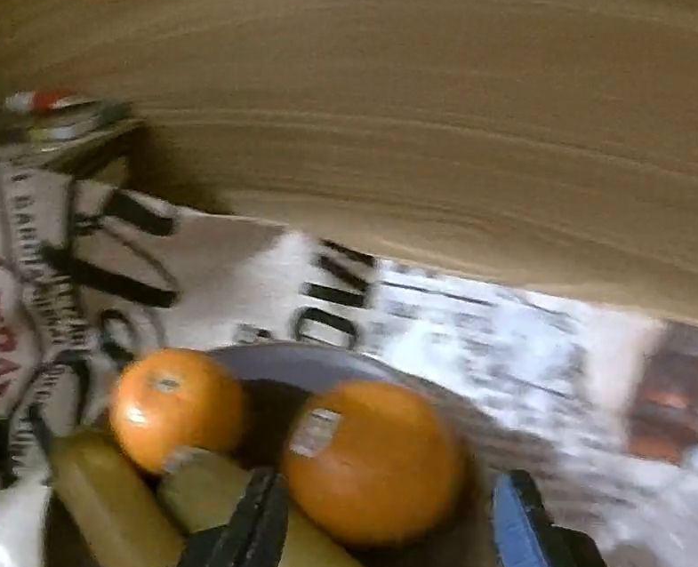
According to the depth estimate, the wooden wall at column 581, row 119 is 24.1cm from the camera.
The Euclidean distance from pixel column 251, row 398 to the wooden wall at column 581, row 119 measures 21.6cm.
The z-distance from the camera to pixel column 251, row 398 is 27.4cm.
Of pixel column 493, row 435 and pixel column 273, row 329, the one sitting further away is pixel column 273, row 329.
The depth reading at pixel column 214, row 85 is 31.3cm.
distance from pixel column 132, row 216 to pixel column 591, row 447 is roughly 27.0cm
